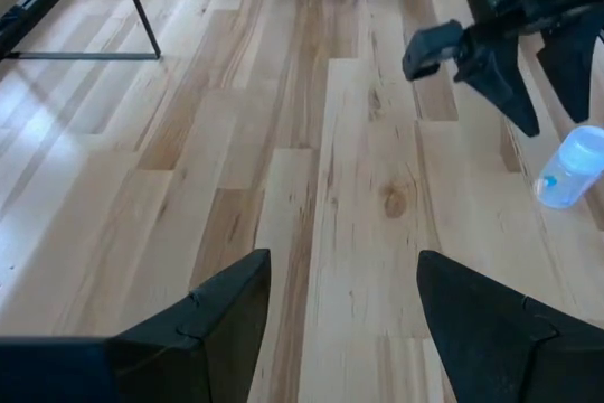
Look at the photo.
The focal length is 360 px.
[request] In the wrist camera image, what side-to-side and up-down translation aligns the tool tip with the bottle seen at (585, 156)?
[reply] Shift 17.1 centimeters right and 0.3 centimeters up.
[request] What is the remaining forward travel for the fingers to reach the bottle seen at (585, 156)?
[reply] The bottle seen at (585, 156): 14.4 centimeters.
